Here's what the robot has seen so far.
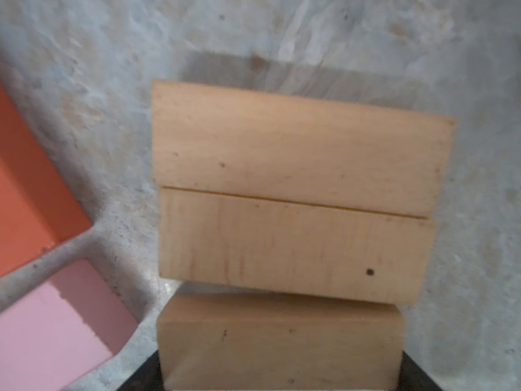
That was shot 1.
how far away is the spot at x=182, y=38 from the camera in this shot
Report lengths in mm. roughly 78 millimetres
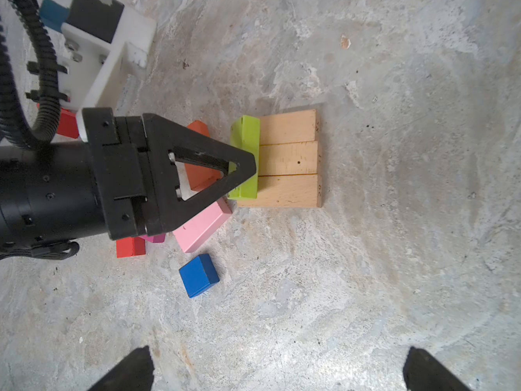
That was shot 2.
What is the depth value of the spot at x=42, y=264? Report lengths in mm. roughly 407 millimetres
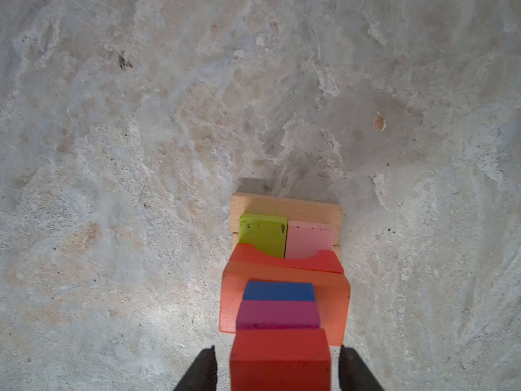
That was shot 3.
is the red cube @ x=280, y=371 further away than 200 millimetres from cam no
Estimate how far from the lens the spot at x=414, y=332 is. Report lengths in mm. roughly 191 millimetres
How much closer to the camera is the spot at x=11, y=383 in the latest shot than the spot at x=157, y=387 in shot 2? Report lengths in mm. 52 millimetres
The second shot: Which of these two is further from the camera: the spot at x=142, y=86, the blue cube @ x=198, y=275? the spot at x=142, y=86
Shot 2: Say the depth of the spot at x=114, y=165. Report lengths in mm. roughly 142 millimetres
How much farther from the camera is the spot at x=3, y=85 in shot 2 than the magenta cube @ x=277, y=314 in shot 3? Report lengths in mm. 26 millimetres
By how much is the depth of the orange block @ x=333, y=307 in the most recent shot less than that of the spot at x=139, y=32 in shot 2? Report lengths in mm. 69 millimetres
